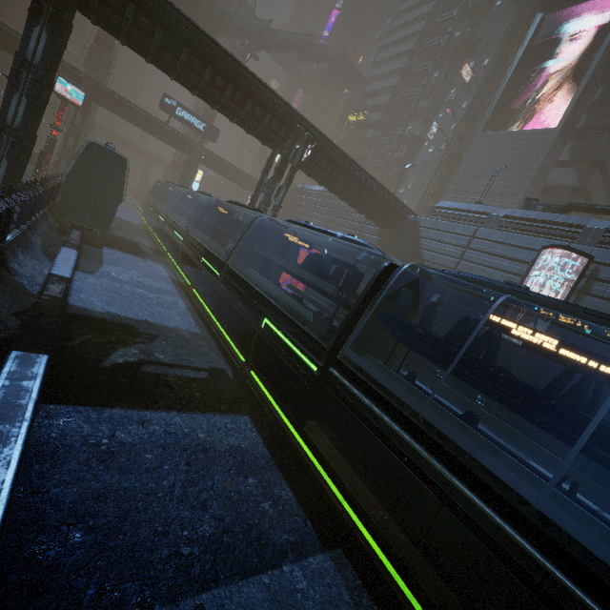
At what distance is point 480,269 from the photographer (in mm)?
22609

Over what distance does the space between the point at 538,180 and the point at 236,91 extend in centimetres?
3291

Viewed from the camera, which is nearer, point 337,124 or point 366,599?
point 366,599

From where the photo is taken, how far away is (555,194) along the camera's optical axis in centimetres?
3281

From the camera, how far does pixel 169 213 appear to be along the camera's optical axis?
26531 mm

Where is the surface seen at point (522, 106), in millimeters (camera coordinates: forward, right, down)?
(45438, 32445, -29605)

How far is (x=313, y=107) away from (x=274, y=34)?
29.5 m

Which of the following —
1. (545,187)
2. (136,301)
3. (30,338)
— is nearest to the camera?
(30,338)

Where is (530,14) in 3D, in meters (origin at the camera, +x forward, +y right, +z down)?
(40.62, 30.02, -38.66)

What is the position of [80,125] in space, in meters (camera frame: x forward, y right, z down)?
(37.31, -27.46, -21.98)

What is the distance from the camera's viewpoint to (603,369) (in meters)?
4.01

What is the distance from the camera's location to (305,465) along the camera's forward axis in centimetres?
821

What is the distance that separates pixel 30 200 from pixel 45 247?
2315 millimetres

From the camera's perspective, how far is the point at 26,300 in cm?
958

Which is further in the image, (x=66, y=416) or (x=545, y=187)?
(x=545, y=187)

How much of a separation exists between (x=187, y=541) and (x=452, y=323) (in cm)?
2018

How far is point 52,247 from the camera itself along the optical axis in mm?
15219

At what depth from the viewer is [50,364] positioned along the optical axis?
754 centimetres

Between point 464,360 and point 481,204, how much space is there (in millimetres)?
27093

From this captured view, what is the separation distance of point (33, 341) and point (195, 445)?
435cm

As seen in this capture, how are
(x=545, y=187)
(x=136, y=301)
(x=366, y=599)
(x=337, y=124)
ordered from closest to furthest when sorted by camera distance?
(x=366, y=599) < (x=136, y=301) < (x=545, y=187) < (x=337, y=124)

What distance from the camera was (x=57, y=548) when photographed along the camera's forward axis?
4.21 metres
